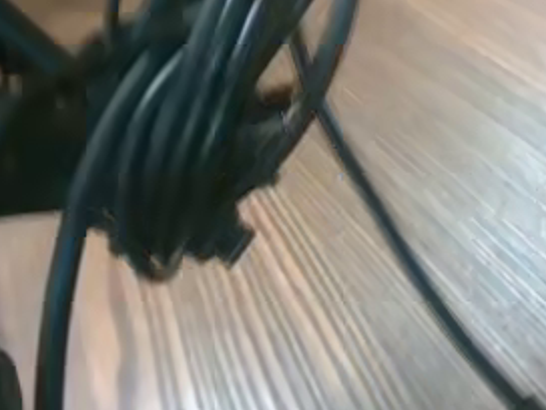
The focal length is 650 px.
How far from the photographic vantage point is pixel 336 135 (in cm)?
35.3

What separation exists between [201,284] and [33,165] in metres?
0.238

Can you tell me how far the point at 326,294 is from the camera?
30.4 centimetres

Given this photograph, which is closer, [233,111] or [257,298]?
[233,111]

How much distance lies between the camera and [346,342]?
0.933ft

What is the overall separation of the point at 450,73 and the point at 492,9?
4.3 cm

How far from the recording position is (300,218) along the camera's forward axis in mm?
339

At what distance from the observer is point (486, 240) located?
0.265 m

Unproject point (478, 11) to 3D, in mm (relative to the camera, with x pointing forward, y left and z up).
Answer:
(333, -111, 104)

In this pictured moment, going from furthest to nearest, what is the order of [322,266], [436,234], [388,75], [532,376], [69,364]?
1. [69,364]
2. [388,75]
3. [322,266]
4. [436,234]
5. [532,376]

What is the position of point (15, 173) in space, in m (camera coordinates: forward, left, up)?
(0.128, 0.048, 0.006)

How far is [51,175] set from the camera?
13.2cm

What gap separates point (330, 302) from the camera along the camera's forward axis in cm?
30.0

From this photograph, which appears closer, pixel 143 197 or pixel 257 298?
pixel 143 197

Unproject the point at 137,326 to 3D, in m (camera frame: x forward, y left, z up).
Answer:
(0.377, 0.074, -0.066)

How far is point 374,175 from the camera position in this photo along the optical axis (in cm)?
32.1

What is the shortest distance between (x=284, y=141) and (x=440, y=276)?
0.182 metres

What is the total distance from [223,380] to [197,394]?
0.016 m

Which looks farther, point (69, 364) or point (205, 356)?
point (69, 364)

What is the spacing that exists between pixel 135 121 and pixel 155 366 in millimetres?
266

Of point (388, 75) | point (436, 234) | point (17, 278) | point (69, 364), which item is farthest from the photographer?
point (17, 278)

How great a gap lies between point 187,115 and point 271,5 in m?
0.022

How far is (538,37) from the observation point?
0.981 ft
